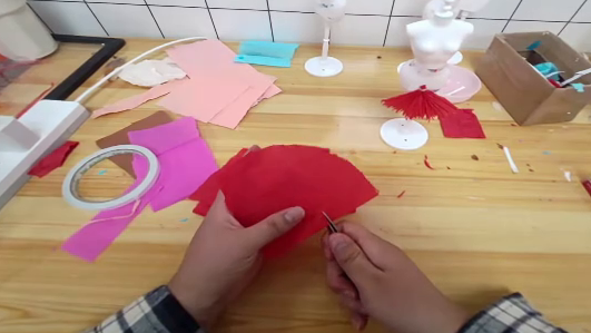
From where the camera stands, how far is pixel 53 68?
0.559 meters

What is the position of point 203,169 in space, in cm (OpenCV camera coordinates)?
(-10.6, 0.1, 44.7)

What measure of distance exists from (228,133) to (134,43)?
12.61 inches

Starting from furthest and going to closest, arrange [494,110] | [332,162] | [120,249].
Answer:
[494,110] > [120,249] > [332,162]

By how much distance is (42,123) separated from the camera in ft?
1.494

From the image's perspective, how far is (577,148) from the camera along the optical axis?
436mm

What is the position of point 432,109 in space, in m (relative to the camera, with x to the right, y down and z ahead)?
(0.146, -0.075, 0.353)

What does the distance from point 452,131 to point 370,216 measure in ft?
0.618

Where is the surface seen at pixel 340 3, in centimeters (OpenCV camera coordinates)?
(5.4, -26.8, 38.7)

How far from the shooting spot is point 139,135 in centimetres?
47.5

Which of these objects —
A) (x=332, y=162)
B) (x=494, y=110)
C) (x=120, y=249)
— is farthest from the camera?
(x=494, y=110)

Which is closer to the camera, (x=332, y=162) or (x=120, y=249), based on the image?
(x=332, y=162)

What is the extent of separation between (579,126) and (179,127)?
55.3 centimetres

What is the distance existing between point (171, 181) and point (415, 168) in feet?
0.934

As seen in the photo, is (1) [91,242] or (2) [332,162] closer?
(2) [332,162]

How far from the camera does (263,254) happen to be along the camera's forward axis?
0.350 meters

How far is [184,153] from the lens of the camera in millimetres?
460

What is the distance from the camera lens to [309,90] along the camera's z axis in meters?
0.510

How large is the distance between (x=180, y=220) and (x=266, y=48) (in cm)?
36.3

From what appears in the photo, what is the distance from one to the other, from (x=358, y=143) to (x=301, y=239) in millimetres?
178

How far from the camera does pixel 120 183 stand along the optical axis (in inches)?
17.50

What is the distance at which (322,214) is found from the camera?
13.23 inches
